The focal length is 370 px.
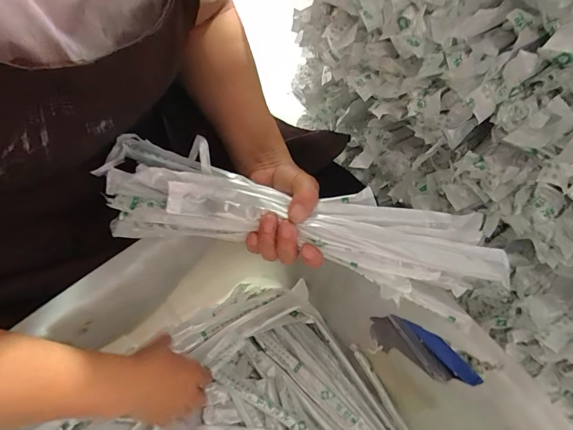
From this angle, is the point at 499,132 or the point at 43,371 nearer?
the point at 43,371

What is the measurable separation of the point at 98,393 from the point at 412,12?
0.406 metres

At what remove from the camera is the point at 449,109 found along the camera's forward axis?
345mm

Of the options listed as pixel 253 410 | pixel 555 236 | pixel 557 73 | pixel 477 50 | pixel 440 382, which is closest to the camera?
pixel 557 73

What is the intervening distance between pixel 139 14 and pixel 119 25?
0.015 meters

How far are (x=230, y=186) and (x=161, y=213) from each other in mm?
65

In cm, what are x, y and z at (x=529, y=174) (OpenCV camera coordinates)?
(21.5, -3.6, 32.3)

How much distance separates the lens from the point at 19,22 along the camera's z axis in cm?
16.5

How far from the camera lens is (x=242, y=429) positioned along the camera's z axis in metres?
0.451

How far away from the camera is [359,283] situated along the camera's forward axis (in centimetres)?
42.7

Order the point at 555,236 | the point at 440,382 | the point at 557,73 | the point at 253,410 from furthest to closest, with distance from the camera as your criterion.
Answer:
the point at 253,410 → the point at 440,382 → the point at 555,236 → the point at 557,73

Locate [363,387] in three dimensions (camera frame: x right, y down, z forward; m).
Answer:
(0.107, 0.241, 0.511)

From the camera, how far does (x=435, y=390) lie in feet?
1.343

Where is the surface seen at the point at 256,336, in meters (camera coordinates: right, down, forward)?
(-0.045, 0.180, 0.539)

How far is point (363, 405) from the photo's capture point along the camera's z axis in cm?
50.8

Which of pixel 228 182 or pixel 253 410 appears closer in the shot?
pixel 228 182

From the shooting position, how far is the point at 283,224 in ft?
0.998

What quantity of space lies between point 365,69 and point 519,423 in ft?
1.227

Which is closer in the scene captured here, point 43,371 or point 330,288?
point 43,371

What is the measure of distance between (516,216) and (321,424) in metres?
0.369

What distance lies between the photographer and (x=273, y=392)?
19.84 inches

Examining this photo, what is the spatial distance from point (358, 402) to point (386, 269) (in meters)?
0.302

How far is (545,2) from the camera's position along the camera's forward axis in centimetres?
24.9
